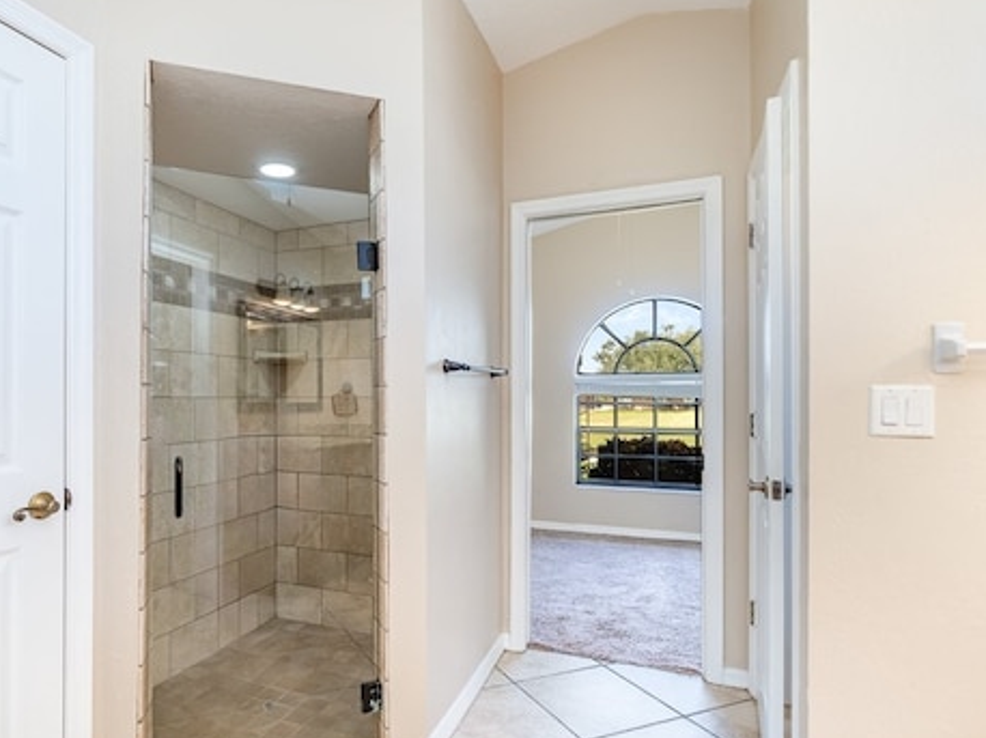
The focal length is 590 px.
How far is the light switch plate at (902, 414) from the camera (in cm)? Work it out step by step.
Edge pixels: (868, 411), (935, 411)
True size ≈ 16.0 cm
Size in the image = 935 − 868 = 67 px
Depth = focal length × true size ÷ size in the image = 590 × 16.0 ÷ 67 = 140.9 cm
